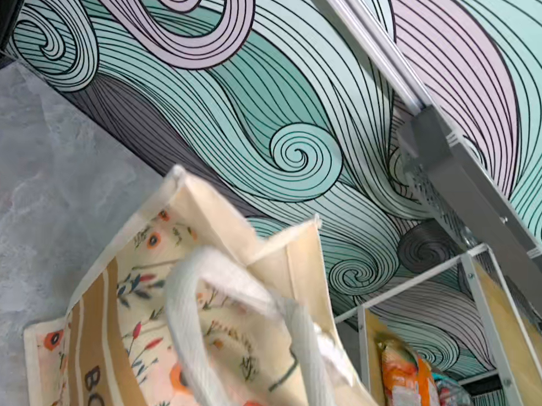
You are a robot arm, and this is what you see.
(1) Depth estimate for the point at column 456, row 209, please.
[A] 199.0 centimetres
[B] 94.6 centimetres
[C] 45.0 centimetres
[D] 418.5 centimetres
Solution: [C] 45.0 centimetres
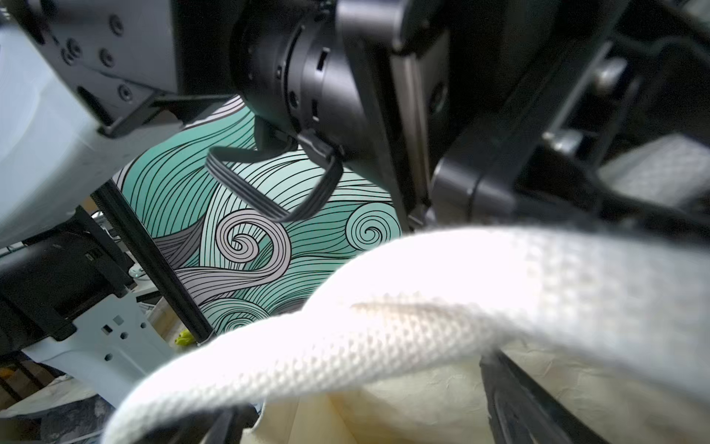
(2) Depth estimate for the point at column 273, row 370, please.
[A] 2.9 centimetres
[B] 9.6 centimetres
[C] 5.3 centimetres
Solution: [C] 5.3 centimetres
